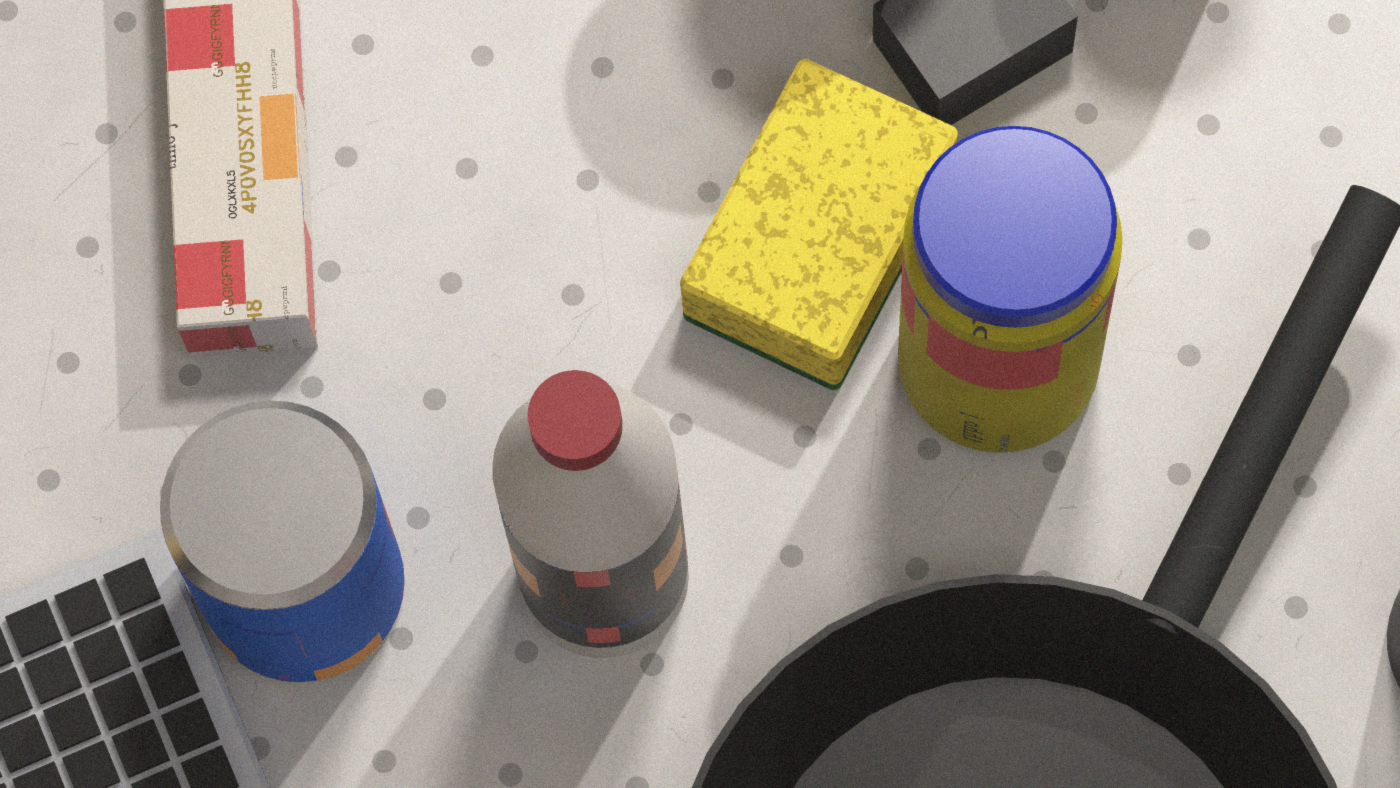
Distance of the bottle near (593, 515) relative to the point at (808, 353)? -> Roughly 17 cm in a straight line.
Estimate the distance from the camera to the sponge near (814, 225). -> Maybe 156 cm.
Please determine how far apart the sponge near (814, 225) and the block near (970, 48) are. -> About 9 cm, straight-line.
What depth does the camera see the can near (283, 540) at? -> It's roughly 146 cm from the lens.
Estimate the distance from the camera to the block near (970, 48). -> It's roughly 158 cm from the lens.
